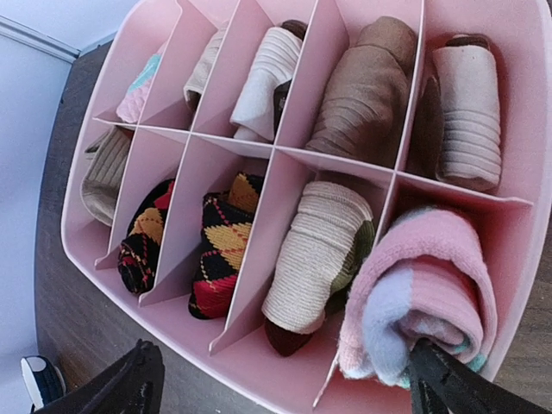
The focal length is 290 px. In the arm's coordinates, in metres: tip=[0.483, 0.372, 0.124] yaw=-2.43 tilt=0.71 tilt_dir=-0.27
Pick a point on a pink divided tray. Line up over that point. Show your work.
Pink divided tray: at (288, 387)
Going straight down, the gripper lands at: (339, 318)
Gap right in the image ≈ -0.015 m
Gap up in the image ≈ -0.029 m
Image right, in the arm's axes = (cos(yaw), sin(yaw)) = (cos(-2.43), sin(-2.43)) = (-0.757, -0.653)
Image up, in the arm's axes = (-sin(yaw), cos(yaw)) = (0.653, -0.757)
Move = gap right × image right + gap up × image up = -0.015 × (-0.757, -0.653) + (-0.029) × (0.653, -0.757) = (-0.008, 0.032) m
New position = tip + move = (0.483, 0.372) + (-0.008, 0.032) = (0.475, 0.404) m
Distance to move = √((-0.008)² + 0.032²) = 0.033 m
Already lined up (within 0.02 m)? 0.033 ≥ 0.02, so no
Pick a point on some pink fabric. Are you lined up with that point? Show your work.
Pink fabric: at (442, 235)
Going straight down, the gripper lands at: (339, 318)
Gap right in the image ≈ 0.054 m
Gap up in the image ≈ 0.042 m
Image right, in the arm's axes = (cos(yaw), sin(yaw)) = (cos(-2.43), sin(-2.43)) = (-0.757, -0.653)
Image up, in the arm's axes = (-sin(yaw), cos(yaw)) = (0.653, -0.757)
Move = gap right × image right + gap up × image up = 0.054 × (-0.757, -0.653) + 0.042 × (0.653, -0.757) = (-0.013, -0.067) m
New position = tip + move = (0.483, 0.372) + (-0.013, -0.067) = (0.470, 0.305) m
Distance to move = √((-0.013)² + (-0.067)²) = 0.068 m
Lined up (within 0.02 m)? 0.068 ≥ 0.02, so no
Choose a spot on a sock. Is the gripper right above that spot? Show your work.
Sock: at (141, 247)
Going straight down, the gripper lands at: (339, 318)
Gap right in the image ≈ -0.107 m
Gap up in the image ≈ 0.040 m
Image right, in the arm's axes = (cos(yaw), sin(yaw)) = (cos(-2.43), sin(-2.43)) = (-0.757, -0.653)
Image up, in the arm's axes = (-sin(yaw), cos(yaw)) = (0.653, -0.757)
Move = gap right × image right + gap up × image up = -0.107 × (-0.757, -0.653) + 0.040 × (0.653, -0.757) = (0.107, 0.040) m
New position = tip + move = (0.483, 0.372) + (0.107, 0.040) = (0.590, 0.412) m
Distance to move = √(0.107² + 0.040²) = 0.114 m
Lined up (within 0.02 m)? 0.114 ≥ 0.02, so no
